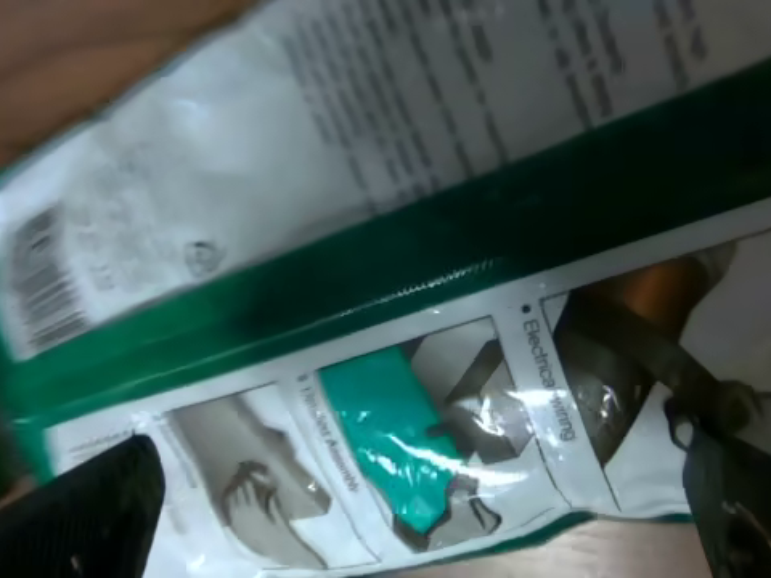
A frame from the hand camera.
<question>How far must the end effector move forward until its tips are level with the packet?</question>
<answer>17 mm</answer>
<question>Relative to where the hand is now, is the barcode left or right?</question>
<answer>left</answer>
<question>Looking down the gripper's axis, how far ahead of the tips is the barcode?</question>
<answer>53 mm</answer>
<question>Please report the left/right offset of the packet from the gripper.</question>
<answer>left 4 mm</answer>
